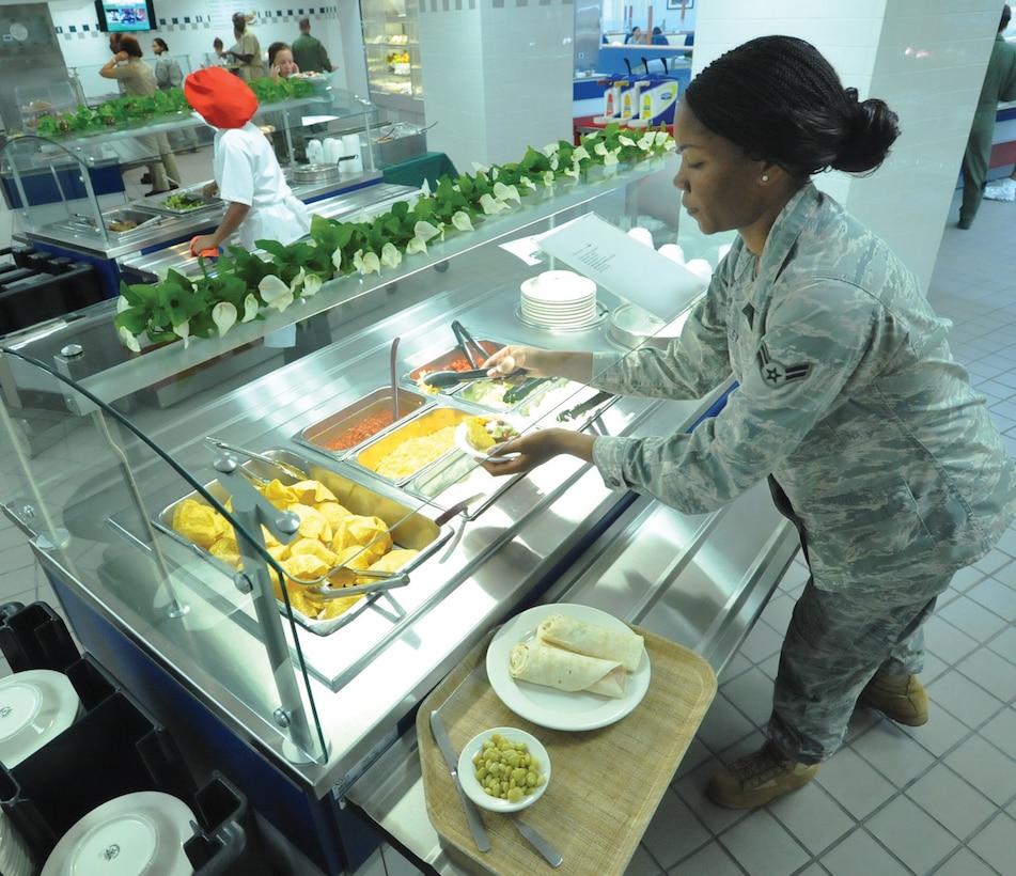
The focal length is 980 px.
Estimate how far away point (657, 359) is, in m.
1.945
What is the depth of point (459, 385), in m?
2.001
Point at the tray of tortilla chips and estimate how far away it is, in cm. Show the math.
Location: (317, 536)
Edge pixels: (161, 513), (433, 551)
Size in the image = sqrt((433 - 161)^2 + (551 - 513)^2) = 275 px
True size: about 47.6 cm
Depth = focal length * true size / size in the image = 980 * 47.6 / 275 = 169.6 cm
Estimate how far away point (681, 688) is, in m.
1.642
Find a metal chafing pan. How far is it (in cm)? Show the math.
Location: (347, 497)
Edge pixels: (168, 505), (443, 542)
Size in the image = sqrt((443 - 168)^2 + (542 - 505)^2) = 277 px
True size: about 50.1 cm
Depth = focal length * true size / size in the image = 980 * 50.1 / 277 = 177.2 cm
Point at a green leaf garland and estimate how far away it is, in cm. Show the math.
Location: (358, 243)
Edge pixels: (119, 332), (666, 131)
Size in the image = sqrt((666 - 119)^2 + (332 - 131)^2) = 583 px
True size: about 124.9 cm
Depth = focal length * true size / size in the image = 980 * 124.9 / 583 = 210.0 cm
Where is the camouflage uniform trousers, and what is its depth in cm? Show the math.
Location: (844, 652)
Edge pixels: (784, 752), (925, 571)
Size in the image = sqrt((925 - 784)^2 + (752 - 571)^2) = 229 px
True size: about 45.9 cm
Depth = focal length * true size / size in the image = 980 * 45.9 / 229 = 196.4 cm
